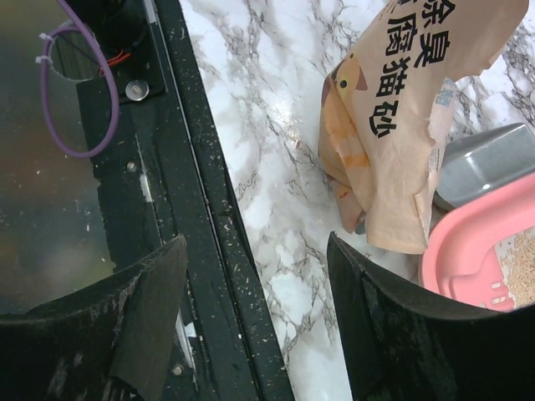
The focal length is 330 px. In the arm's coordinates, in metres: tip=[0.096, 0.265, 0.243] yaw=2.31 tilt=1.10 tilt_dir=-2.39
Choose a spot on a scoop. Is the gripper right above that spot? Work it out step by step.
Scoop: pixel (481, 162)
Going straight down, the gripper lands at: (269, 266)
Offset right in the image ≈ 0.251 m
Offset up in the image ≈ 0.116 m
Image right, in the arm's axes = (cos(yaw), sin(yaw)) = (cos(2.31), sin(2.31)) = (-0.674, 0.739)
Image up, in the arm's axes = (-sin(yaw), cos(yaw)) = (-0.739, -0.674)
Move = offset right × image right + offset up × image up = 0.251 × (-0.674, 0.739) + 0.116 × (-0.739, -0.674) = (-0.255, 0.107) m
Target = tip + move = (0.096, 0.265) + (-0.255, 0.107) = (-0.159, 0.372) m
Length of the move = √((-0.255)² + 0.107²) = 0.277 m
Lined up (within 0.02 m)? 0.277 ≥ 0.02, so no
